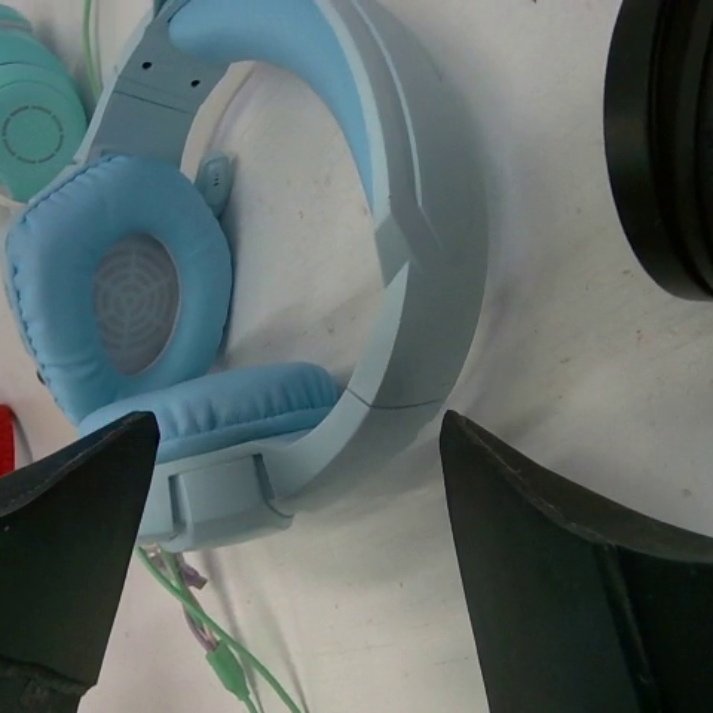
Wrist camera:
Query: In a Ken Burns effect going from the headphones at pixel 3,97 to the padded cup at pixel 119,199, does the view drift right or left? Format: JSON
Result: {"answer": "right"}
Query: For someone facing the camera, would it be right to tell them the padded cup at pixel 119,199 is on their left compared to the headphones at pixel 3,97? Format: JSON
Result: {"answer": "yes"}
